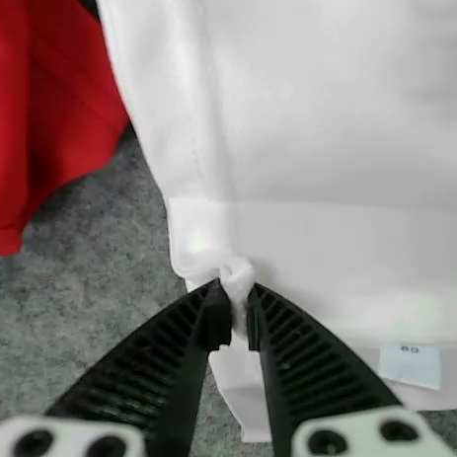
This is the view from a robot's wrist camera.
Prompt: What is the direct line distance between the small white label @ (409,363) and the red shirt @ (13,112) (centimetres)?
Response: Approximately 12.5 centimetres

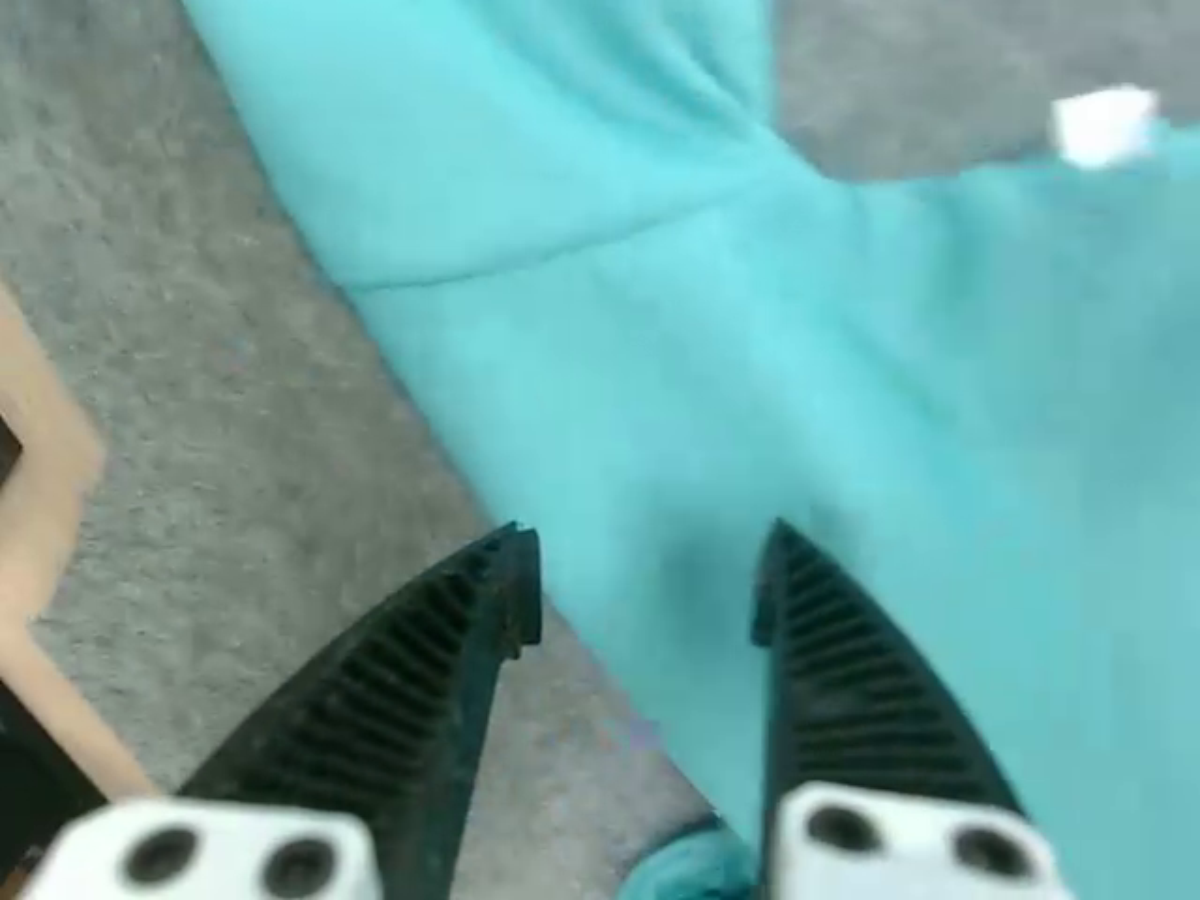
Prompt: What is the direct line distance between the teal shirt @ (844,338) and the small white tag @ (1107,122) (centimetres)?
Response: Approximately 5.5 centimetres

